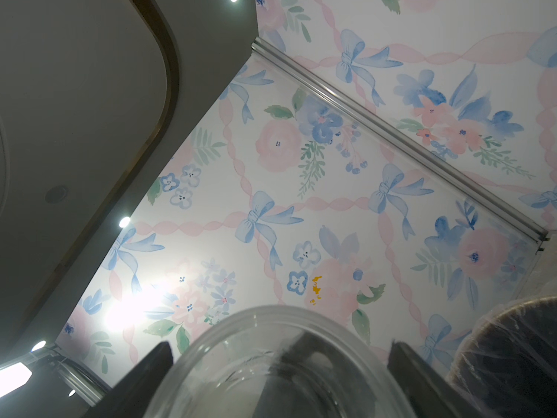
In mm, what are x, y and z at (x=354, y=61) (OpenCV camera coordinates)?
(185, -333, 604)

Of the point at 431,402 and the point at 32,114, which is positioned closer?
the point at 431,402

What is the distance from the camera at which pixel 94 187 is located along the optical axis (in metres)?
1.895

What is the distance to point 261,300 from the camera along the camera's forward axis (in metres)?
0.669

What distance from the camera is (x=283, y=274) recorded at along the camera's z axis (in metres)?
0.676

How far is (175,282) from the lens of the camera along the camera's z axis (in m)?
0.682

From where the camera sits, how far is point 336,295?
2.195 feet

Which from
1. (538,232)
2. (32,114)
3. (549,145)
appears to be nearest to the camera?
(549,145)

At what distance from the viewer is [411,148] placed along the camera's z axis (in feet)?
2.279

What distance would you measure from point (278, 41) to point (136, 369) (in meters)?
0.816

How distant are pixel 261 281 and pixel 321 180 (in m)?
0.312

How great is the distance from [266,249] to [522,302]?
20.32 inches

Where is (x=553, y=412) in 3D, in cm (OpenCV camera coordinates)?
(32.5, 22.4, 27.8)

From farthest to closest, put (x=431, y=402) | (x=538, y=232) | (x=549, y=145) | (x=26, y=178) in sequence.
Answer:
(x=26, y=178)
(x=538, y=232)
(x=549, y=145)
(x=431, y=402)

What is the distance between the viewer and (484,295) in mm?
657

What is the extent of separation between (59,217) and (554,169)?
2.412 m

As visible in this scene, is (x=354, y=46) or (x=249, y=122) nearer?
(x=354, y=46)

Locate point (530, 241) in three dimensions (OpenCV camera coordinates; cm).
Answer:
(69.2, 8.4, 65.5)

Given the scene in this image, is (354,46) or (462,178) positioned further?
(462,178)

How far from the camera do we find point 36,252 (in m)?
1.742

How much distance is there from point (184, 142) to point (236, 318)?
71.9 cm

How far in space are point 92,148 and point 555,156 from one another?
7.092ft

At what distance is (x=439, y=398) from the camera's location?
0.212ft
